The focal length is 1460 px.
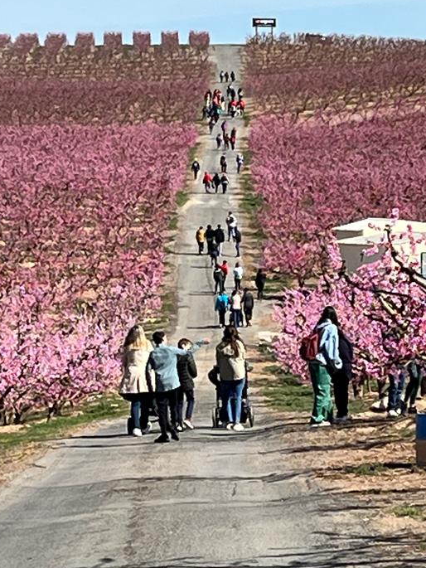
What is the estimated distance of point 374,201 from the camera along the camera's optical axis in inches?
627

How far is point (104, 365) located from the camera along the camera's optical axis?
36.4 metres

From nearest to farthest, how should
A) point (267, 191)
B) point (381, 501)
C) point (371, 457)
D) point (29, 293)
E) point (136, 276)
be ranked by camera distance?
point (381, 501), point (371, 457), point (29, 293), point (136, 276), point (267, 191)

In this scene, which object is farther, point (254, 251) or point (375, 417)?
point (254, 251)

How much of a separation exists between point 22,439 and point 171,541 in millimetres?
13358

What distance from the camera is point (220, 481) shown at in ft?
48.9

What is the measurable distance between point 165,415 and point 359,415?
4.07m

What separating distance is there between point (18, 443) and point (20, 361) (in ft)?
25.9

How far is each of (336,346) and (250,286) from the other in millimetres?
43106

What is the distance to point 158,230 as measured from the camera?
73.1 metres

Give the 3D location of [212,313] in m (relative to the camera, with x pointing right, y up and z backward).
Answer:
(-0.02, -1.14, -57.50)

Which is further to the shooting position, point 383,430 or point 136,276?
point 136,276

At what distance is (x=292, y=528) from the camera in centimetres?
1148

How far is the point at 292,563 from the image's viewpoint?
32.5ft

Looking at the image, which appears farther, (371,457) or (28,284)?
(28,284)

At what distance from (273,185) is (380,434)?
61.8 meters

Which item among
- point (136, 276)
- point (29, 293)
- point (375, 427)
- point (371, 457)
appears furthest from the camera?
point (136, 276)

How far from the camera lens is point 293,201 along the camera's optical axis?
7565cm

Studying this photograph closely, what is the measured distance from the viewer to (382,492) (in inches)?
526

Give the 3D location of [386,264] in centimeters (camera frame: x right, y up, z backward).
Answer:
(202, 23, -1705)

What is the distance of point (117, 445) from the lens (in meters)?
20.4

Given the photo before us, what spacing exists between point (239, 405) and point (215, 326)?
3140 cm

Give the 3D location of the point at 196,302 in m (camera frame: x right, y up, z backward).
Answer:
(-0.66, -0.75, -59.87)
